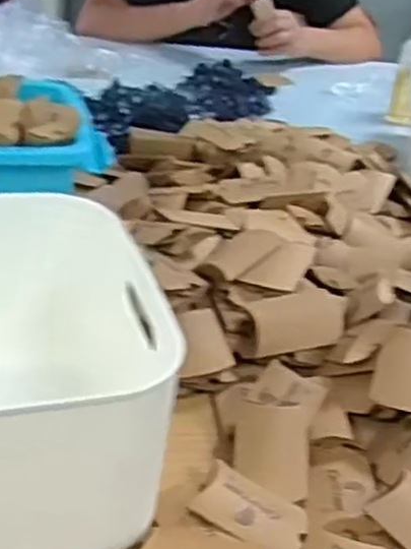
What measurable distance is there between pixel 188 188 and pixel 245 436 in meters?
0.390

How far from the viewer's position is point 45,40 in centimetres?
134.7

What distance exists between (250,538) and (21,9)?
106.6cm

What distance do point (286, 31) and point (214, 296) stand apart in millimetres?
968

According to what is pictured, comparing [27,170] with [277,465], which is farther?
[27,170]

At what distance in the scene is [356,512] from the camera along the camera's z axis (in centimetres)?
55.7

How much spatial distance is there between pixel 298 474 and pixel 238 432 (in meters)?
0.059

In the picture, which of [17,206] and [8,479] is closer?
[8,479]

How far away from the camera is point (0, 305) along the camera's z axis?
0.648 meters

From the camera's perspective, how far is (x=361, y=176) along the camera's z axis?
1.029 m

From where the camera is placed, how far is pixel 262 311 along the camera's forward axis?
2.346 ft

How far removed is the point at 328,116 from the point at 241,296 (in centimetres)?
82.3

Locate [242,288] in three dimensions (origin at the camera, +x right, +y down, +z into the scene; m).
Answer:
(0.036, 0.014, 0.746)

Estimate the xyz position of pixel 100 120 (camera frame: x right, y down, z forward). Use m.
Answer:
(-0.147, -0.215, 1.139)

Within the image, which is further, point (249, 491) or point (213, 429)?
point (213, 429)

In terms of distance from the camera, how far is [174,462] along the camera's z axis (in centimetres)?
61.7

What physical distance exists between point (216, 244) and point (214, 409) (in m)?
0.218

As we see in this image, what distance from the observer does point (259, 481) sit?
0.589 meters

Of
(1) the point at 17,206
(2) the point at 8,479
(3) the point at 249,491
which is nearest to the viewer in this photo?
(2) the point at 8,479

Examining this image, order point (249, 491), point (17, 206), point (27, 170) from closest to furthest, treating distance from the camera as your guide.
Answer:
point (249, 491), point (17, 206), point (27, 170)

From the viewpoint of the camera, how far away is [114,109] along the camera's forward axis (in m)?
1.153

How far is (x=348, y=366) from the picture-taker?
2.131 feet

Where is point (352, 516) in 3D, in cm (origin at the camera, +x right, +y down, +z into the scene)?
(11.0, 18.1, 55.5)
